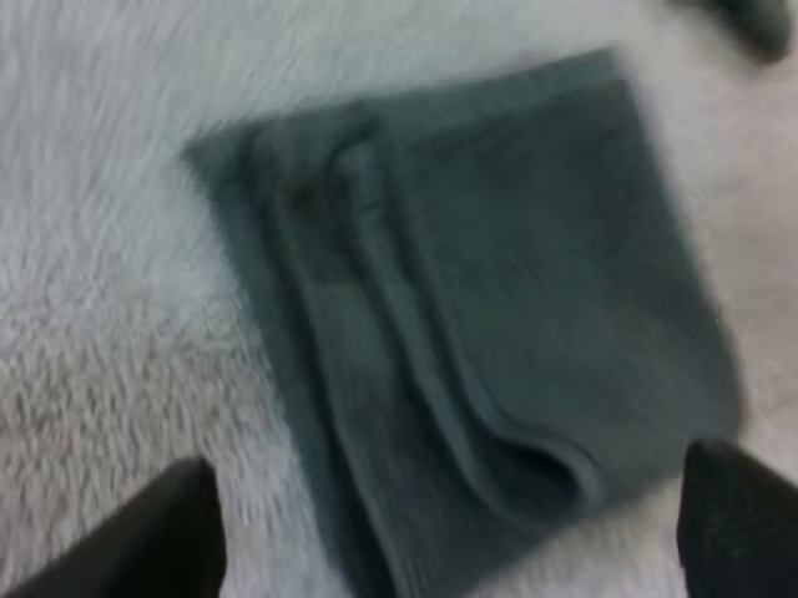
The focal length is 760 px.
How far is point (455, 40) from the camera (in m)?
0.232
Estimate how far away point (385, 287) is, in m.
0.197
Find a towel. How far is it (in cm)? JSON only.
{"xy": [483, 310], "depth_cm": 21.8}
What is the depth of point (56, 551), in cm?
14.1
